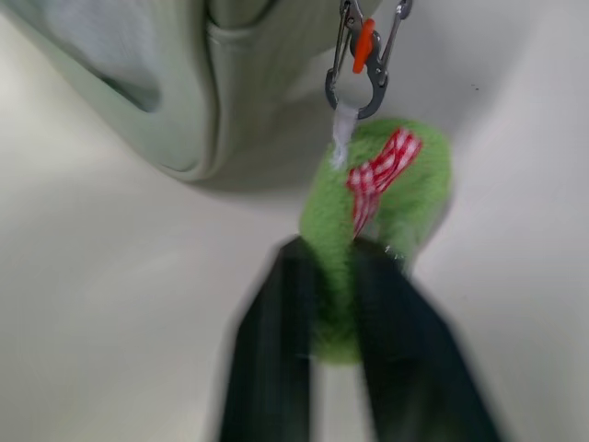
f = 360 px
| closer one (the spot at (364, 204), the spot at (408, 236)) | The spot at (364, 204) |
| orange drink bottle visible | No |
| red-and-white checked ribbon (x, y) | (379, 175) |
| the spot at (400, 153) camera distance | 9.3 cm |
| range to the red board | No red board visible |
